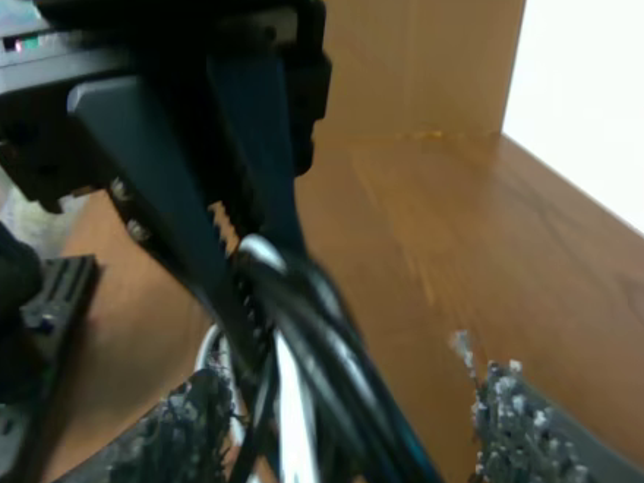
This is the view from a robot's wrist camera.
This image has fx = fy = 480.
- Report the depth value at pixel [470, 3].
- 33.5 in
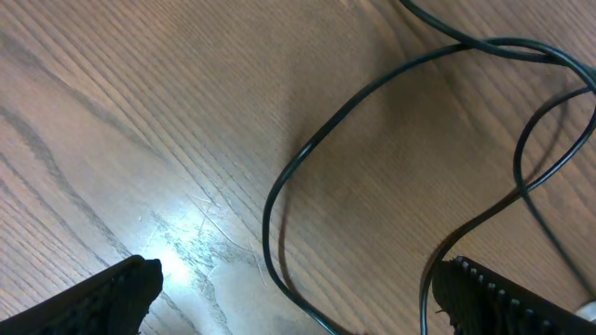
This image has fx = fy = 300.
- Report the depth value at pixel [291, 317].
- 9.0 in
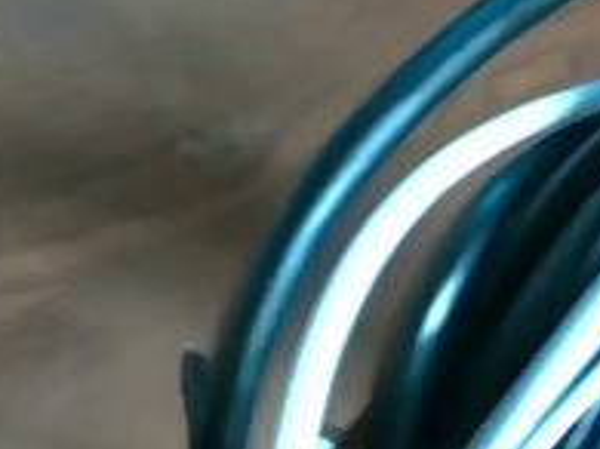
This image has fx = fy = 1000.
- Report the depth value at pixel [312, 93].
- 23.6 in
